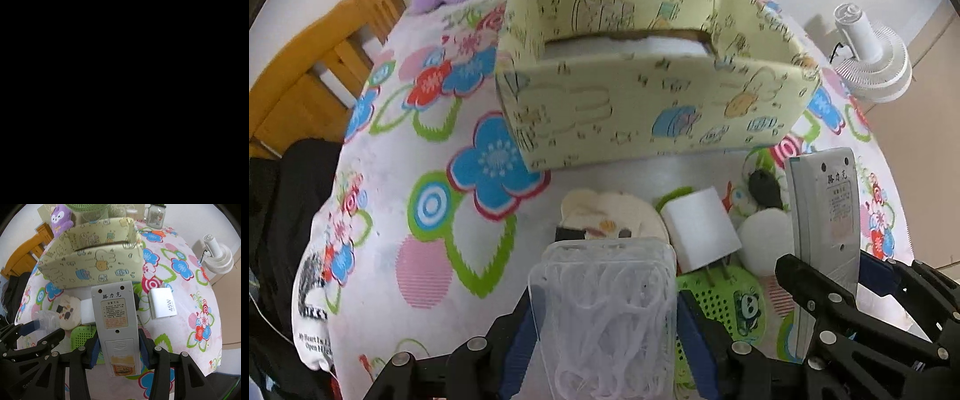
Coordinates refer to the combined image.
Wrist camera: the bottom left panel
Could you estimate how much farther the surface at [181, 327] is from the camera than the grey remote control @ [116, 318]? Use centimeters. 7
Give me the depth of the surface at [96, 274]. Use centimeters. 16
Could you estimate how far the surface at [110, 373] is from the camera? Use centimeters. 10
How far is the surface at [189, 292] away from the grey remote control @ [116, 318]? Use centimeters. 21
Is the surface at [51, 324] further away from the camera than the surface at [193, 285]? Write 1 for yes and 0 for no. 0
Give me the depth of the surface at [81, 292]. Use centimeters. 20
